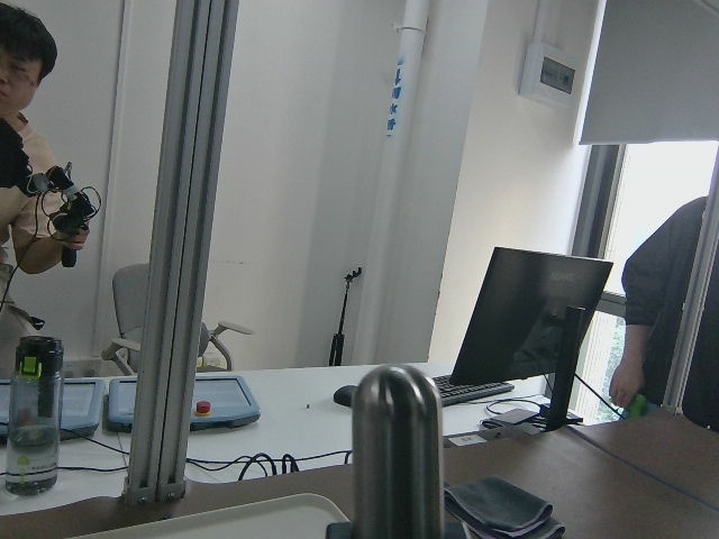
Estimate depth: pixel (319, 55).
2.68 m.
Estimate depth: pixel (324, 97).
2.74 m.
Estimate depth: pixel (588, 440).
1.03 m.
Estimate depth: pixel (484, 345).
1.15 m.
